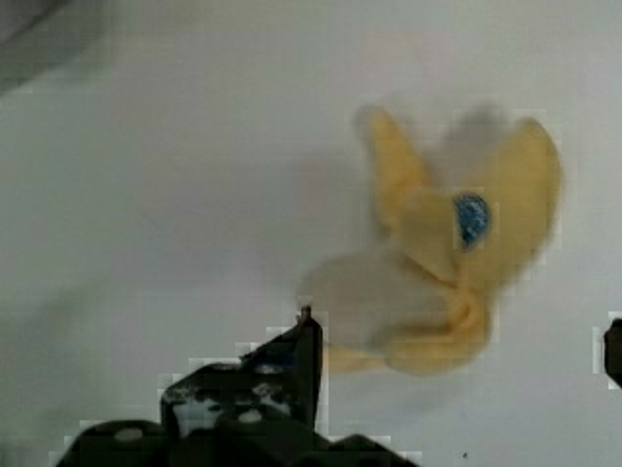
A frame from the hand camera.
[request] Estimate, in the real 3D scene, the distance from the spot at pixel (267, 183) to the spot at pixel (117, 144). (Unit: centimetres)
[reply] 6.1 cm
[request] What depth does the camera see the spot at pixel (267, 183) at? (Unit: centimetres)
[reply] 23.7 cm
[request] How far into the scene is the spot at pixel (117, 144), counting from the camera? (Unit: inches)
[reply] 9.5 in
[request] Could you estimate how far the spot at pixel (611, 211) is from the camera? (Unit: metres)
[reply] 0.227 m
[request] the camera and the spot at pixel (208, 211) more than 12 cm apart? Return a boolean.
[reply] true
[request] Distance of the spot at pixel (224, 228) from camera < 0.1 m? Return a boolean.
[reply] false
